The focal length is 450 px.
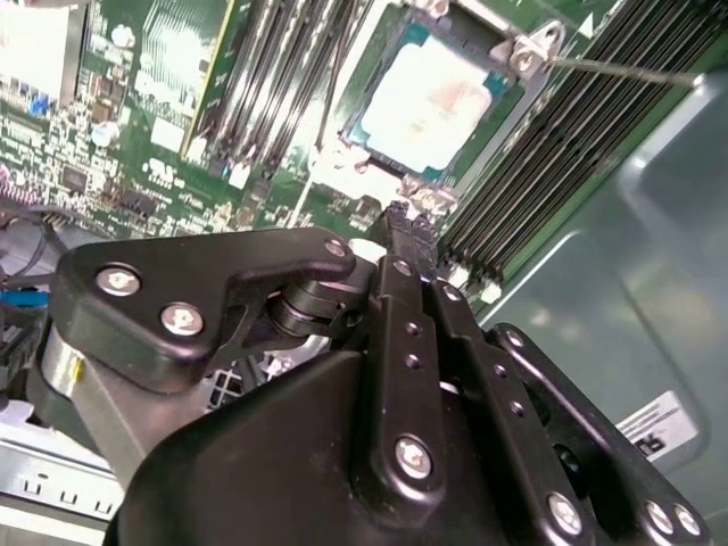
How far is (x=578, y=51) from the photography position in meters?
0.176

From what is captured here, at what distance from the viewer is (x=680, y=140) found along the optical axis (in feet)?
0.601

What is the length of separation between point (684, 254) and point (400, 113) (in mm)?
118

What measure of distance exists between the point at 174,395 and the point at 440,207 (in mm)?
167

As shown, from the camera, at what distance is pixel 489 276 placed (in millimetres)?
231

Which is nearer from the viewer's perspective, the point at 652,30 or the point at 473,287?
the point at 652,30

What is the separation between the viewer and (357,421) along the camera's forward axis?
72mm

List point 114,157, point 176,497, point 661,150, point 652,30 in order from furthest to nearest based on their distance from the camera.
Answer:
1. point 114,157
2. point 661,150
3. point 652,30
4. point 176,497

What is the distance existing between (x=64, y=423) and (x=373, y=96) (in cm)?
15.3

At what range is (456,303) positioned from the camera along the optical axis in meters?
0.123

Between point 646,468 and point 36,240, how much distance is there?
28.1 centimetres

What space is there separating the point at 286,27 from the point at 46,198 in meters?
0.154

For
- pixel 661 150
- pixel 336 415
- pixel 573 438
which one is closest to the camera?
pixel 336 415

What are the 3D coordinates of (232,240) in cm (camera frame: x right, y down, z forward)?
(-2.8, -0.6, 9.7)

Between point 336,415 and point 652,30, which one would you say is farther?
point 652,30

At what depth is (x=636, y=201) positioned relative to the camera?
189 millimetres

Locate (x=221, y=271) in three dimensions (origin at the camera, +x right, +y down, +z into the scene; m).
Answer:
(-0.027, 0.000, 0.086)

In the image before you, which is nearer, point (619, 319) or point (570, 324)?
point (619, 319)

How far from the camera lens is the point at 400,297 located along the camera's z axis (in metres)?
0.107

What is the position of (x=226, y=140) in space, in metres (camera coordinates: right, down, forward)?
(-0.059, -0.057, 0.197)

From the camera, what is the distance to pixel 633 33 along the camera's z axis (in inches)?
6.67

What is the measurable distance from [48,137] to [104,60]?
0.051m

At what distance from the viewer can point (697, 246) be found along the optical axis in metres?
0.155
